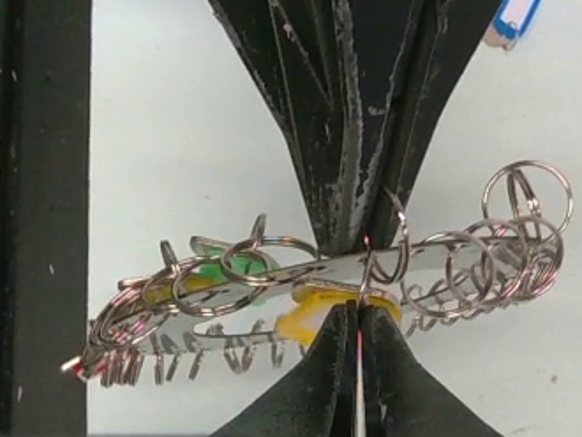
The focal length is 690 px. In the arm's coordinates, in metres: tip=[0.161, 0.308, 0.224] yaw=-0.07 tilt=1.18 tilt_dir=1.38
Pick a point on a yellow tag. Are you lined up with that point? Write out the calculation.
Yellow tag: pixel (297, 325)
Where the gripper would land if lowered vertically: (246, 383)
Offset right in the image ~ -0.011 m, after correcting for the viewing angle (in raw pixels, the point is right of the landing spot)
Offset up in the image ~ 0.000 m
Image right, in the arm's axes = (cos(yaw), sin(yaw)) = (cos(-0.07), sin(-0.07)) = (0.998, -0.070)
Image up, in the arm's axes = (-sin(yaw), cos(yaw)) = (0.070, 0.998)
Move = offset right * image right + offset up * image up = -0.011 * (0.998, -0.070) + 0.000 * (0.070, 0.998) = (-0.011, 0.001) m
Goal = tip + move = (0.161, 0.308) + (-0.011, 0.001) = (0.150, 0.309) m
Length of the move = sqrt((-0.011)**2 + 0.001**2) = 0.011 m
Lined up (within 0.02 m)? 0.011 < 0.02, so yes
